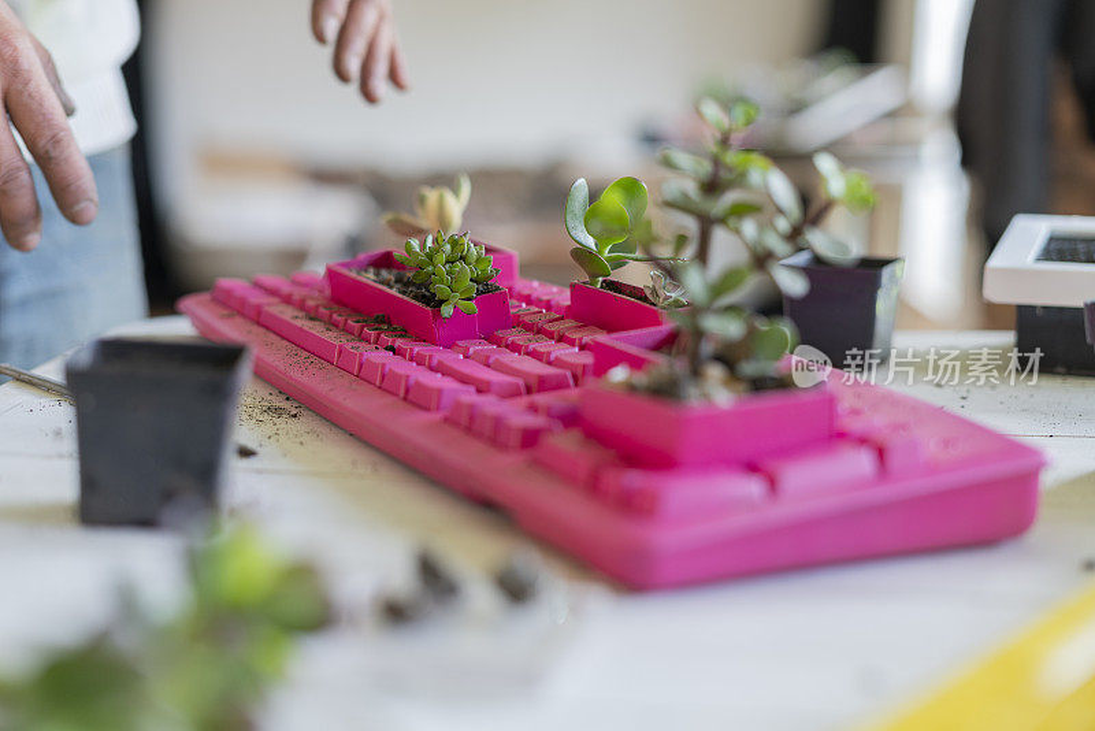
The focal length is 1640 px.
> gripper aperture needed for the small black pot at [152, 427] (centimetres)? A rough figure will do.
Looks like 6 cm.
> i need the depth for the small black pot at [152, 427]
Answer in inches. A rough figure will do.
20 in or so.
